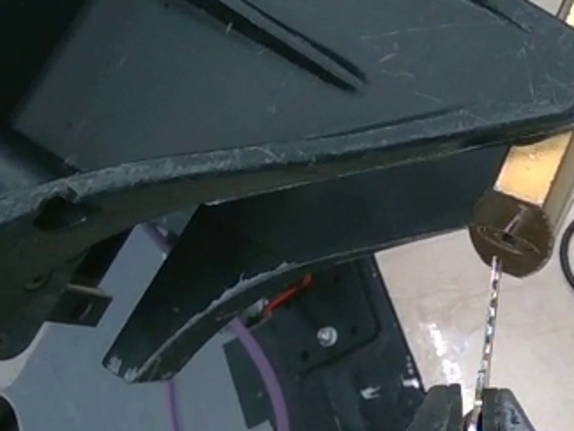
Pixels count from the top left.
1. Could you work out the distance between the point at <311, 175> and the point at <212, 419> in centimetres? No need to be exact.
~47 cm
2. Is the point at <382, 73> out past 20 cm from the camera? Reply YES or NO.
NO
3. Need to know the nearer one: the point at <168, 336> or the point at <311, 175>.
the point at <311, 175>
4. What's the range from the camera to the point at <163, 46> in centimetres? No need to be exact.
~13 cm
